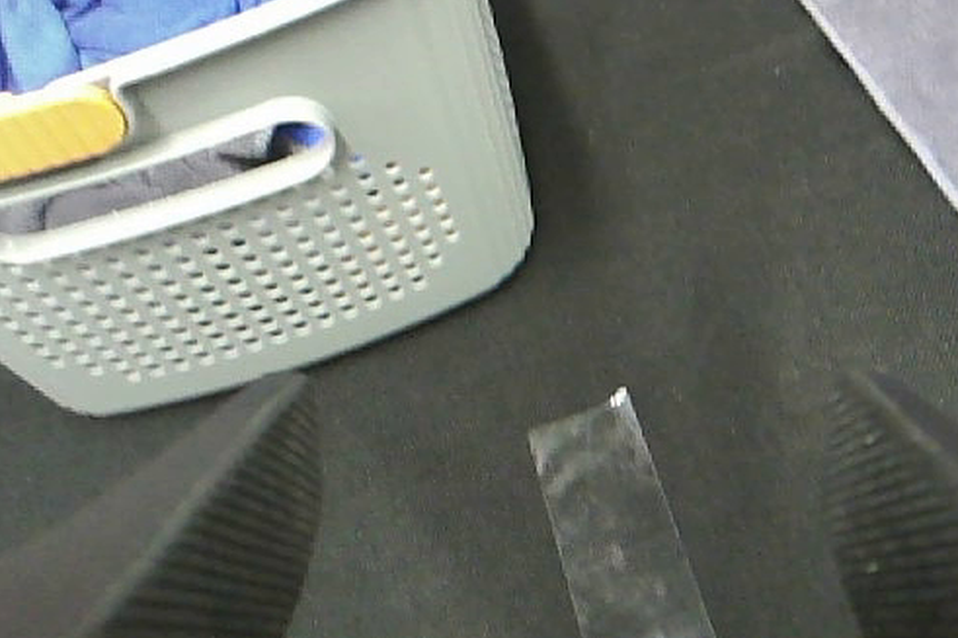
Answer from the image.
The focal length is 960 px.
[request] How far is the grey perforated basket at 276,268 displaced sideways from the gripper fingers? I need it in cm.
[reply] 10.8 cm to the left.
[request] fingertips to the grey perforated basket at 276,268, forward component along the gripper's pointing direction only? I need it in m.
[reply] 0.231 m or so.
